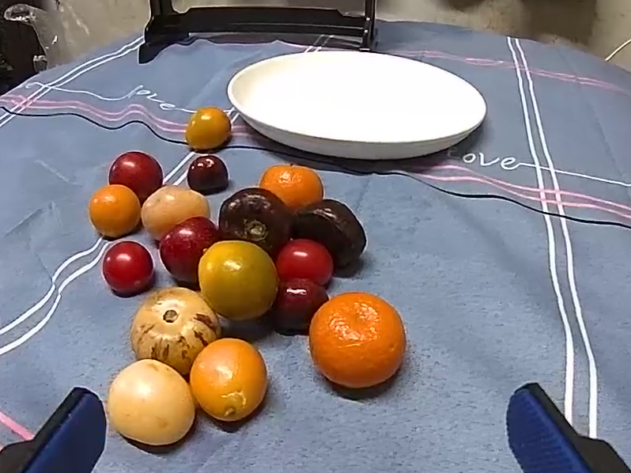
Reading the picture upward from its lower edge, which comes last, the speckled tan fruit located at <175, 327> or the pale round fruit located at <150, 402>?
the speckled tan fruit

Suppose both were swapped for identical balls at the same spots. Which ball would appear tinier, the yellow-green fruit located at <238, 278> or the lone yellow fruit located at <209, 127>?
the lone yellow fruit

Moving straight from the camera at a steady speed, which of the large mandarin located at <357, 339> or the lone yellow fruit located at <209, 127> would be reached later?
the lone yellow fruit

Counting the large mandarin located at <357, 339> and the yellow-green fruit located at <238, 278>, how many lie further right in the image than the yellow-green fruit located at <238, 278>: none or one?
one

